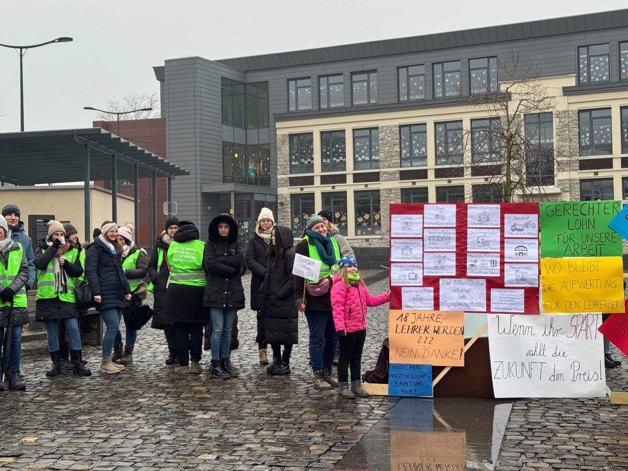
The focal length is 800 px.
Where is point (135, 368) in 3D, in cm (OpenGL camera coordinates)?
(-229, -171, -1035)

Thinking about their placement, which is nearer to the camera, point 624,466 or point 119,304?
point 624,466

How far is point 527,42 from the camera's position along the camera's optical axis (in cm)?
4315

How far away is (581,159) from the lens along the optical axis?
40817 mm

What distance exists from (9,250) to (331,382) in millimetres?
3945

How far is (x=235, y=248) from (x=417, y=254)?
240 cm

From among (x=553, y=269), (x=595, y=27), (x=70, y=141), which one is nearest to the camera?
(x=553, y=269)

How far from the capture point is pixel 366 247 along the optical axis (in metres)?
43.8

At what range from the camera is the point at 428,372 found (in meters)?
8.28

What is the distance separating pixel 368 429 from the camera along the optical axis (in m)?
6.82

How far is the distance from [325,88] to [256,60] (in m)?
4.81

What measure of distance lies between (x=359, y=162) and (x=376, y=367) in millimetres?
37941

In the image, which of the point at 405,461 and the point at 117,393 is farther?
the point at 117,393

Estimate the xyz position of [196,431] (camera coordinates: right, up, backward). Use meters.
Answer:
(-0.99, -1.66, -6.85)

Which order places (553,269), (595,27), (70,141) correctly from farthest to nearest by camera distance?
(595,27) → (70,141) → (553,269)

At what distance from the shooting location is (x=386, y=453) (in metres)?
5.98

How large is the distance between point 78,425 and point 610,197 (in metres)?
38.1

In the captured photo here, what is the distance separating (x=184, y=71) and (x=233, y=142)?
511cm

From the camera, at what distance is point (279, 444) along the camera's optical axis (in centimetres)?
633

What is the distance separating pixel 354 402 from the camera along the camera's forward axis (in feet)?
26.5

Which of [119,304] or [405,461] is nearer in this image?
[405,461]

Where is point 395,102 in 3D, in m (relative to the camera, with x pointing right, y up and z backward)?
(4.62, 7.50, -45.42)

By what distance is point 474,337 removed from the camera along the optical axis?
8.27 metres
